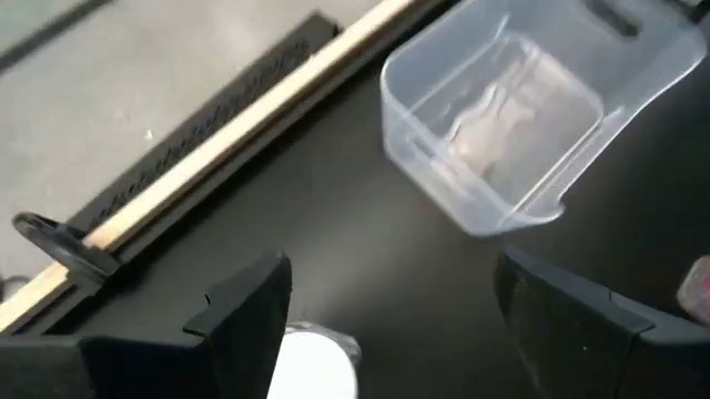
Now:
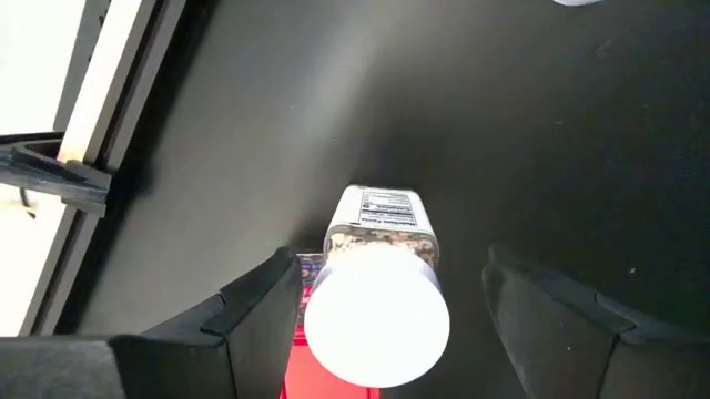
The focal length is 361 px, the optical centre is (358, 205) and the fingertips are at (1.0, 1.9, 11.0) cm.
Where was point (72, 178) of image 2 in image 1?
[87, 258]
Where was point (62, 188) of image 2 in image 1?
[75, 261]
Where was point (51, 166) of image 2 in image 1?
[75, 246]
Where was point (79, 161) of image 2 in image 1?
[100, 248]
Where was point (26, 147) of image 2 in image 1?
[66, 228]
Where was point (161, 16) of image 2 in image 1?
[210, 178]
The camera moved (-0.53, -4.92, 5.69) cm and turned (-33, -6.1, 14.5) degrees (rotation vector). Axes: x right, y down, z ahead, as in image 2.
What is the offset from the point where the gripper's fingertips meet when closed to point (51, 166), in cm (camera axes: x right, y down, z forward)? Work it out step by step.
Same point in image 1: (75, 246)
Lens distortion: small
With the camera's turn undone = (75, 246) rotated by (33, 6.1, -14.5) degrees = (113, 101)
Parallax in y = 101 − 166 = -65 px
Pixels from centre = 101 − 205 = -104 px
Depth = (focal length × move down − pixels from centre × move ahead) ÷ parallax = (361 × (-4.92) − (-104) × 5.69) ÷ (-65) = (-1776.12 − (-591.76)) ÷ (-65) = -1184.36 ÷ (-65) = 18.2 cm
Right of the camera ≈ -15.7 cm
Down from the camera ≈ -2.0 cm
From the fingertips = (right, down, depth) − fingertips = (-15.7, -2.0, 18.2) − (1.0, 1.9, 11.0) = (-16.7, -3.9, 7.2) cm
Between the fingers? no
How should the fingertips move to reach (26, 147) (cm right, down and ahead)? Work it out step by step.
Same point in image 1: (66, 228)
Lens distortion: small
With the camera's turn undone = (66, 228) rotated by (33, 6.1, -14.5) degrees = (95, 86)
Parallax in x = 95 − 26 = 69 px
Pixels from centre = 95 − 358 = -263 px
Depth = (focal length × move right − pixels from centre × move ahead) ÷ parallax = (361 × (-0.53) − (-263) × 5.69) ÷ 69 = (-191.33 − (-1496.47)) ÷ 69 = 1305.14 ÷ 69 = 18.9 cm
Right of the camera ≈ -17.6 cm
Down from the camera ≈ -3.1 cm
From the fingertips = (right, down, depth) − fingertips = (-17.6, -3.1, 18.9) − (1.0, 1.9, 11.0) = (-18.6, -5.0, 7.9) cm
Between the fingers? no
